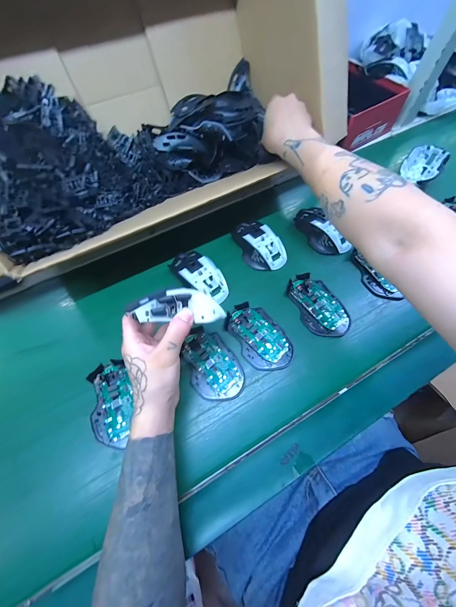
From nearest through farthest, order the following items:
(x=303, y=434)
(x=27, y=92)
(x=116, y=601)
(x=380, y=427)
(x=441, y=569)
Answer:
1. (x=441, y=569)
2. (x=116, y=601)
3. (x=303, y=434)
4. (x=27, y=92)
5. (x=380, y=427)

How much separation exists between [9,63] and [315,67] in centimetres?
45.4

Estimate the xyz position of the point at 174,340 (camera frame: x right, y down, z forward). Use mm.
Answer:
(-55, 39, 269)

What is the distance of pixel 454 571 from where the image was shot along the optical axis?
0.610 feet

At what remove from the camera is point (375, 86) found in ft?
1.977

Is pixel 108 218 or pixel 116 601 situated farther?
pixel 108 218

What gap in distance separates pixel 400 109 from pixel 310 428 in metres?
0.737

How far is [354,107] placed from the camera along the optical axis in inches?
26.10

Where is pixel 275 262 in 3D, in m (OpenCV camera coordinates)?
(0.085, -0.073, 0.459)

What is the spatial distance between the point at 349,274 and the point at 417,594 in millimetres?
385

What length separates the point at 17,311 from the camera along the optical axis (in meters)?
0.692

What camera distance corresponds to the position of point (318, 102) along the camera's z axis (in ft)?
1.335

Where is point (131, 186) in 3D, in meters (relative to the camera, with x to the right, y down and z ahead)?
(-0.168, -0.205, 0.454)

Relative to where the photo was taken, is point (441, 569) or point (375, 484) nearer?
point (441, 569)

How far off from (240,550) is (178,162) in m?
0.665

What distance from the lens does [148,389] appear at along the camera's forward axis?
0.888 ft

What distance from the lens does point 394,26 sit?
2.080 ft

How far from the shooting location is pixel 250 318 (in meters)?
0.412

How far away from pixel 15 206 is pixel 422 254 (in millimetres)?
477

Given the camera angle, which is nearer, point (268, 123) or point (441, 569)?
point (441, 569)

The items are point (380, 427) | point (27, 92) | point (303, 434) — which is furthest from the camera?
point (380, 427)

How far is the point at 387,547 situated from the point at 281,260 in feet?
1.247

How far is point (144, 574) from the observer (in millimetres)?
231
